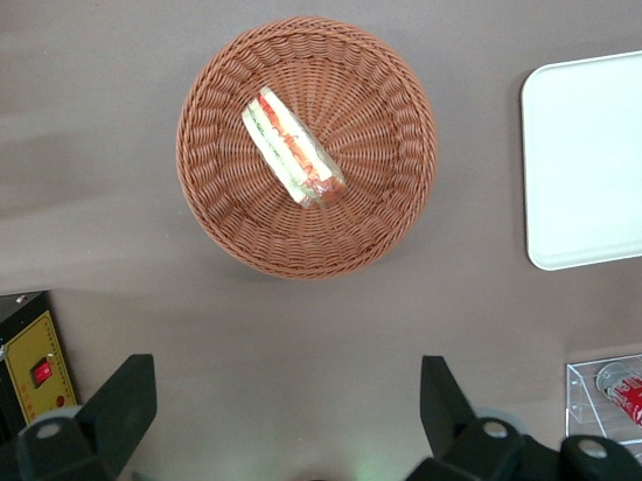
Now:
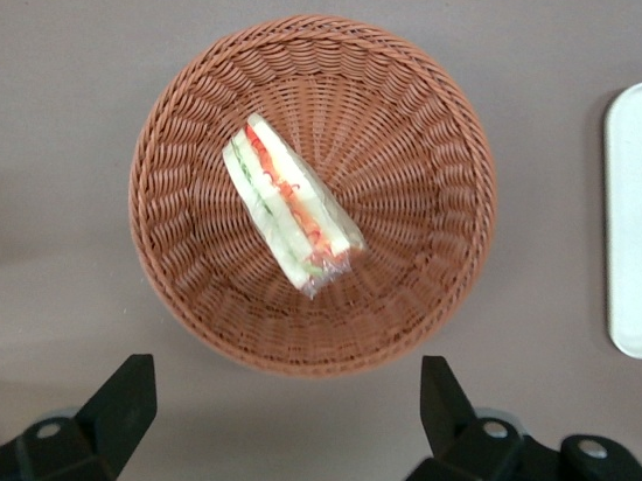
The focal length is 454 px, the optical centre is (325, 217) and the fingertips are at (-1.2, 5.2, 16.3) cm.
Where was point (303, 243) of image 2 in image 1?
[301, 173]
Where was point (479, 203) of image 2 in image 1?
[425, 151]
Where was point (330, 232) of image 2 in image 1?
[320, 167]
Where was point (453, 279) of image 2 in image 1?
[407, 207]
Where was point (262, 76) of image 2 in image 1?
[270, 59]
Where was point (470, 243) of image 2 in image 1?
[419, 180]
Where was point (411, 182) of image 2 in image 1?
[378, 138]
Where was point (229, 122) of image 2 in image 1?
[246, 93]
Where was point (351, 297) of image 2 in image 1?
[335, 223]
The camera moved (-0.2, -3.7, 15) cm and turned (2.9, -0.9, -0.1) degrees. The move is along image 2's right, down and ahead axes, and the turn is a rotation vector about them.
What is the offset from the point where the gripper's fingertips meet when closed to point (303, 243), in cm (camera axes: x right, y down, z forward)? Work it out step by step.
In image 1: (301, 173)
Lens distortion: small
Corrected for the turn = (301, 173) rotated by (-2.9, 0.9, 0.1) degrees = (308, 196)
Parallax in y = 196 − 243 = -47 px
Pixels from centre = 196 − 217 = -21 px
Depth = (focal length × move down − pixels from centre × move ahead) / parallax = (454 × (-3.7) − (-21) × 15) / (-47) = (-1679.8 − (-315)) / (-47) = -1364.8 / (-47) = 29.0 cm
Right of the camera = (x − centre x) × depth / focal length = (303 − 325) × 29.0 / 454 = -1.4 cm
Down from the camera = (y − centre y) × depth / focal length = (243 − 217) × 29.0 / 454 = 1.7 cm
From the fingertips = (right, down, depth) − fingertips = (-1.4, 1.7, 29.0) − (-1.2, 5.2, 16.3) = (-0.2, -3.5, 12.7) cm
Between the fingers? no
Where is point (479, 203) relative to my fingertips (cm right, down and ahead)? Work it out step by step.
In image 1: (425, 151)
Lens distortion: small
Corrected for the turn = (425, 151) rotated by (-2.9, 0.9, 0.1) degrees = (432, 174)
Parallax in x = 432 − 479 = -47 px
Pixels from centre = 432 − 325 = 107 px
Depth = (focal length × move right − pixels from centre × move ahead) / parallax = (454 × (-0.2) − 107 × 15) / (-47) = (-90.8 − 1605) / (-47) = -1695.8 / (-47) = 36.1 cm
Right of the camera = (x − centre x) × depth / focal length = (479 − 325) × 36.1 / 454 = 12.2 cm
Down from the camera = (y − centre y) × depth / focal length = (203 − 217) × 36.1 / 454 = -1.1 cm
From the fingertips = (right, down, depth) − fingertips = (12.2, -1.1, 36.1) − (-1.2, 5.2, 16.3) = (13.4, -6.3, 19.8) cm
Between the fingers? no
